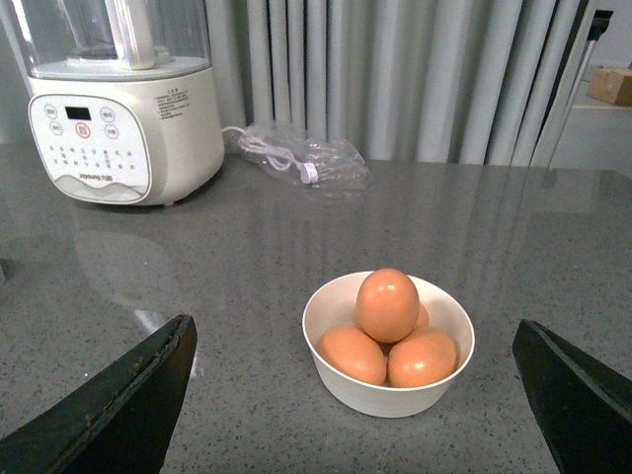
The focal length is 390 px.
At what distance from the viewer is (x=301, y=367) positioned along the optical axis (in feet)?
0.971

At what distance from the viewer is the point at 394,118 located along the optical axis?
68.2 centimetres

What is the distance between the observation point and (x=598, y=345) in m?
0.318

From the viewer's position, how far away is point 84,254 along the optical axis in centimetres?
42.7

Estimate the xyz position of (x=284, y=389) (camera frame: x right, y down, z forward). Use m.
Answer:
(-0.023, 0.105, 0.280)

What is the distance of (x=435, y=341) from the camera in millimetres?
260

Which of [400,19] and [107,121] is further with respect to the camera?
[400,19]

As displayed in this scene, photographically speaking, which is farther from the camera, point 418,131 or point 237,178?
point 418,131

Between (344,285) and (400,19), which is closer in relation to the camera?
(344,285)

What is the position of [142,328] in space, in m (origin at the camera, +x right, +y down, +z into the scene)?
(-0.147, 0.073, 0.329)

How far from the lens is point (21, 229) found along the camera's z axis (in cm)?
47.3

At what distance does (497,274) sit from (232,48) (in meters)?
0.527

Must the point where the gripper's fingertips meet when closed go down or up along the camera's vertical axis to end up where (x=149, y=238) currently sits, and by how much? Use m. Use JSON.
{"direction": "up", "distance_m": 0.027}

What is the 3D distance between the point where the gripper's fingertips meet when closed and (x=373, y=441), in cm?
18.2

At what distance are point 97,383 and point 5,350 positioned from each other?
1.043 feet

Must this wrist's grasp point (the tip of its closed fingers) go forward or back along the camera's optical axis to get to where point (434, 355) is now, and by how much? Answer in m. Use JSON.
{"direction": "forward", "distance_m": 0.150}

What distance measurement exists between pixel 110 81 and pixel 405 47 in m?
0.443

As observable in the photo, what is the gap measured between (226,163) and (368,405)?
0.514m

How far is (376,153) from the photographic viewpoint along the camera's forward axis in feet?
2.343

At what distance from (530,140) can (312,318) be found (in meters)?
0.564

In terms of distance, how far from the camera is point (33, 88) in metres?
0.441

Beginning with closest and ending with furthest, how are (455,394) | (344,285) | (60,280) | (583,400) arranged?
(583,400) → (455,394) → (344,285) → (60,280)

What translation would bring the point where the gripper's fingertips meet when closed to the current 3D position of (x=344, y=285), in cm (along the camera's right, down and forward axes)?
(1.4, 1.2, 21.2)

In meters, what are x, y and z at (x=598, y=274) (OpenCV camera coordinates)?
(0.292, 0.033, 0.402)

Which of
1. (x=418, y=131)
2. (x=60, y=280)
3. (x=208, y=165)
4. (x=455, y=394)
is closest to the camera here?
(x=455, y=394)

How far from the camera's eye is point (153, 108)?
1.459 ft

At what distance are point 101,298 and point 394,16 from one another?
1.833 feet
